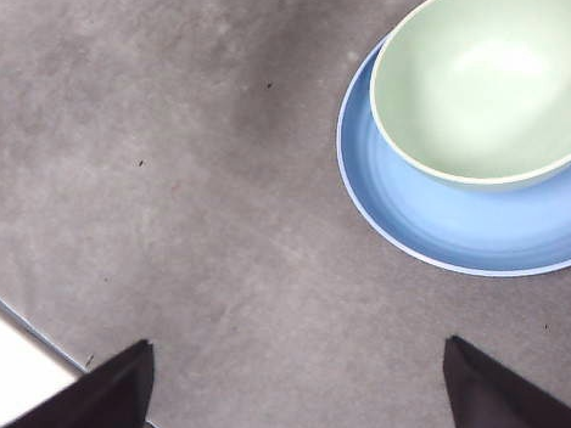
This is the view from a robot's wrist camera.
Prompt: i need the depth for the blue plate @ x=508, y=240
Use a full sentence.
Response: Seen from the camera, the blue plate @ x=508, y=240 lies at a depth of 32.6 centimeters.

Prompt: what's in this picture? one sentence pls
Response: A grey surface seen from above with a light green bowl on a blue plate at the upper right, and dark gripper tips at the bottom corners.

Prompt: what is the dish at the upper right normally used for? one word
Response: Eating

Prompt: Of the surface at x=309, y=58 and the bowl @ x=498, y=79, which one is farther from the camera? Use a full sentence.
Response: From the camera's viewpoint, the farther of the bowl @ x=498, y=79 and the surface at x=309, y=58 is the surface at x=309, y=58.

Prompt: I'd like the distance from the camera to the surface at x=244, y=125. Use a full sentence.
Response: The camera is separated from the surface at x=244, y=125 by 42.9 centimeters.

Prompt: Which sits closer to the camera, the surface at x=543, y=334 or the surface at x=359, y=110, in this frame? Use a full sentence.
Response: Comparing the surface at x=543, y=334 with the surface at x=359, y=110, the nearer to the camera is the surface at x=543, y=334.

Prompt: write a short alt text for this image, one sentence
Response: A pale green bowl sits on a blue plate on a mottled grey surface.

